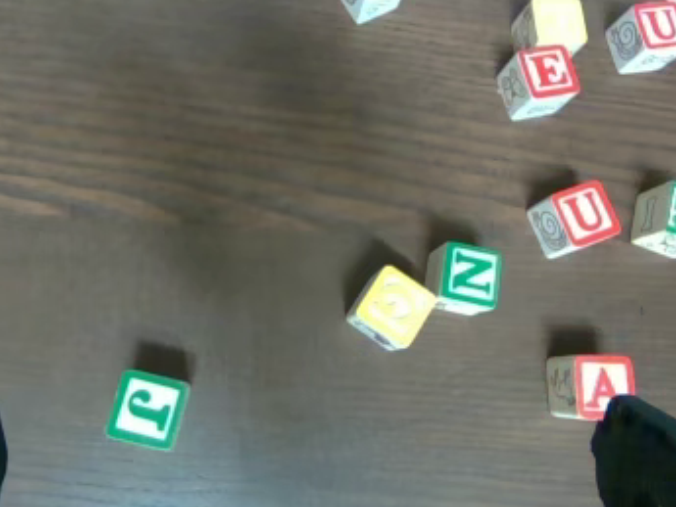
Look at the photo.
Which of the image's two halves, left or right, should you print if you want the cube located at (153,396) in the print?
left
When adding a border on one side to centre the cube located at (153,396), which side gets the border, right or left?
left
